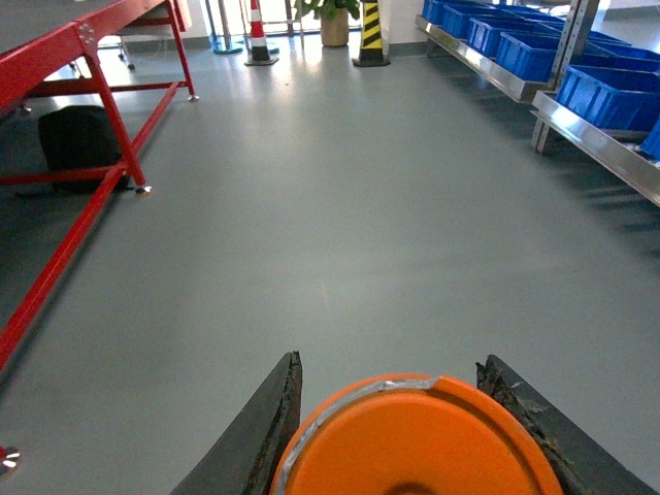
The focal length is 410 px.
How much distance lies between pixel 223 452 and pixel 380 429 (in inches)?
1.00

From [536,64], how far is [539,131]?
0.351 metres

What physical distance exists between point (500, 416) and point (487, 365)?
0.029m

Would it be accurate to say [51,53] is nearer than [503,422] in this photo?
No

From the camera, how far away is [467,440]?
0.066 m

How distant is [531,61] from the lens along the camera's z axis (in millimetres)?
2173

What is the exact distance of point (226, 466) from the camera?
0.063 m

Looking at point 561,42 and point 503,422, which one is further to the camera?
point 561,42

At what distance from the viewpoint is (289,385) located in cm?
8.1

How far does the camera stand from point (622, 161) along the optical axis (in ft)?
5.187

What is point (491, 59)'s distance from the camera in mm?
2534

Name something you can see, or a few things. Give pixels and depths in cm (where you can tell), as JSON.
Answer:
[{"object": "bare grey floor", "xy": [340, 206]}, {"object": "orange cap", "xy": [418, 438], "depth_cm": 6.6}]

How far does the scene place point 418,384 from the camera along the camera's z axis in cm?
7.1

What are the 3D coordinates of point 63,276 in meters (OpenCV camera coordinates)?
(-1.121, 0.082, 1.685)

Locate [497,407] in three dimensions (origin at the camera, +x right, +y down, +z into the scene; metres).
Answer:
(0.027, 0.025, 0.068)

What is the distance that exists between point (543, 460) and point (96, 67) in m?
2.120

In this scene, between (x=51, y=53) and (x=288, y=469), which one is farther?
(x=51, y=53)

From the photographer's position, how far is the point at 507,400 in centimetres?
7.8
